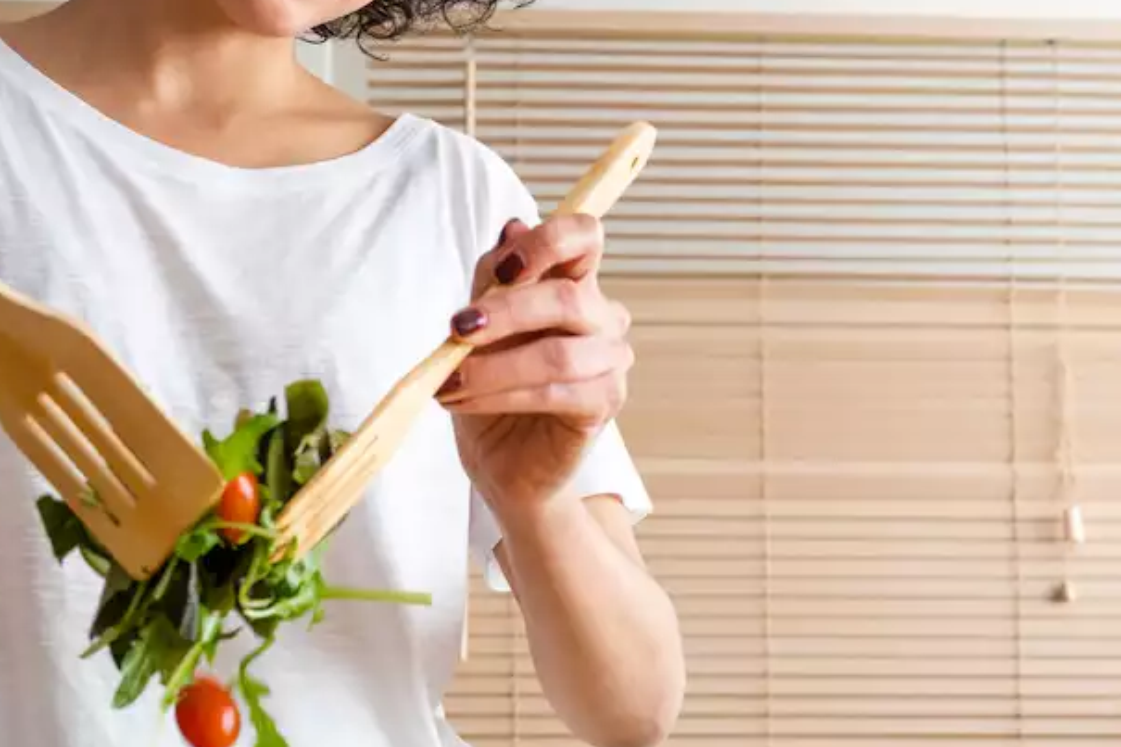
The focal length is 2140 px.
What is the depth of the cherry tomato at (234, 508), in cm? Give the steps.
Edges: (251, 474), (227, 542)
Real size ≈ 2.1 cm
Apparent size = √((251 - 227)² + (542 - 474)²) = 72 px
Distance from the camera = focal length × real size / apparent size = 2140 × 2.1 / 72 = 62.4 cm
